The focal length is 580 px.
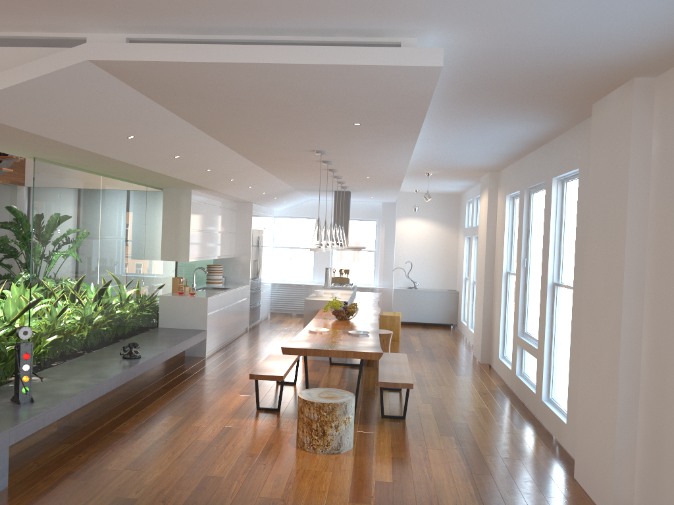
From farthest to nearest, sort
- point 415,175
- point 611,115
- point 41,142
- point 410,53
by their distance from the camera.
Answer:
point 415,175 → point 41,142 → point 611,115 → point 410,53

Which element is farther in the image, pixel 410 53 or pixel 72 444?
pixel 72 444

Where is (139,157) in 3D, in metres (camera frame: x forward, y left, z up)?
(5.12, 1.73, 0.83)

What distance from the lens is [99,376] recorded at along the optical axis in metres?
5.15

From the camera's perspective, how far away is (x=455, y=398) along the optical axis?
248 inches

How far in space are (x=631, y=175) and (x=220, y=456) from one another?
3.42m

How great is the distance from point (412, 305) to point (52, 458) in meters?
8.40

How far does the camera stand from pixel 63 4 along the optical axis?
2.74m

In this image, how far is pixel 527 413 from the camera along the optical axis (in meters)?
5.83

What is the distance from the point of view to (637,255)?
3.52 meters

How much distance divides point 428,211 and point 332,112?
840 centimetres

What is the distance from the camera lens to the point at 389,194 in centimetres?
1047

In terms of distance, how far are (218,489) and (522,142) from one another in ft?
13.8

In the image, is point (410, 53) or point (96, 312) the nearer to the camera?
point (410, 53)

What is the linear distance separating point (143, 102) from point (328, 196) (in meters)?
7.96

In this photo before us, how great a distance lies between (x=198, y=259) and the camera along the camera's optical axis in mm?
8376

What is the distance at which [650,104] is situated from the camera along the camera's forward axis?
3.50 meters

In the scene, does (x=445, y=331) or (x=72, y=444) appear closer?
(x=72, y=444)

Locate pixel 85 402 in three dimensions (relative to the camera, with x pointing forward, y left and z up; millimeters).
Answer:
(4679, 2013, -1206)

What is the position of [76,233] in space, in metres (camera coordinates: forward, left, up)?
(5.74, 2.56, 0.18)

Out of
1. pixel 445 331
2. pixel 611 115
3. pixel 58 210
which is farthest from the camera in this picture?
pixel 445 331

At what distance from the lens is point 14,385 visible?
4733mm

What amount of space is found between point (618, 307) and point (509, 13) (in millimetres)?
1962
